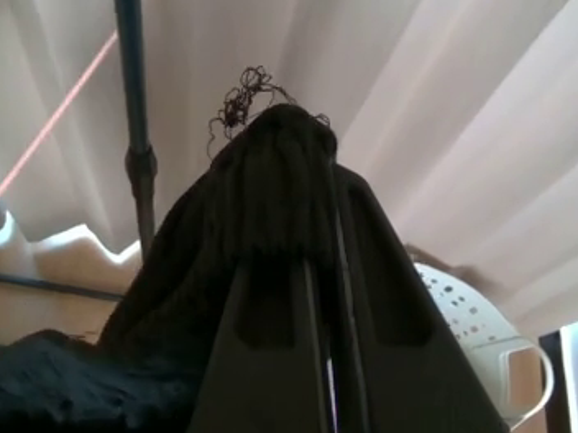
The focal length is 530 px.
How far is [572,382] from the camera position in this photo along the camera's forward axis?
1.333 meters

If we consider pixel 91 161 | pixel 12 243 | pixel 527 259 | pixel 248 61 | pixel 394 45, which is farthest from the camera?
pixel 12 243

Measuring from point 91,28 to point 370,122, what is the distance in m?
0.404

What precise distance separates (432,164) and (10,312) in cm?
101.4

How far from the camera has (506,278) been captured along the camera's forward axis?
1.196m

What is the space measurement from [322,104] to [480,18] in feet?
0.801

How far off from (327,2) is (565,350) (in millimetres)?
1157

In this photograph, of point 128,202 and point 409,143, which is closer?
point 409,143

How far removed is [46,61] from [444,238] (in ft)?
2.582

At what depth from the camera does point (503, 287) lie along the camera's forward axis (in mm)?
1238

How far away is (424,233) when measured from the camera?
3.507 feet

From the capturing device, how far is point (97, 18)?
2.203 ft

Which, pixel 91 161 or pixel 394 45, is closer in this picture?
pixel 394 45

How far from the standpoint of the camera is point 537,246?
3.467 ft

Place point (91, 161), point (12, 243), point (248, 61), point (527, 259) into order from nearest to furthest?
point (248, 61)
point (91, 161)
point (527, 259)
point (12, 243)

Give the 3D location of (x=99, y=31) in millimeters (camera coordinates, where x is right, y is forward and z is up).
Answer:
(-253, 694, 247)

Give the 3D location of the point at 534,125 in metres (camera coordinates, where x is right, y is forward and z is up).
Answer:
(0.339, 0.740, 0.126)

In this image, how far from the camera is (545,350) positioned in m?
1.450

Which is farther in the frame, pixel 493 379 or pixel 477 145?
pixel 493 379

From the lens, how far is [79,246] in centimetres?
133.9

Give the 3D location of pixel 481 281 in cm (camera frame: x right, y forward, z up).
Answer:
(43.9, 122.7, -14.8)

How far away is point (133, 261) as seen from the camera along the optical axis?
1.348 metres

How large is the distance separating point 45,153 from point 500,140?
808mm
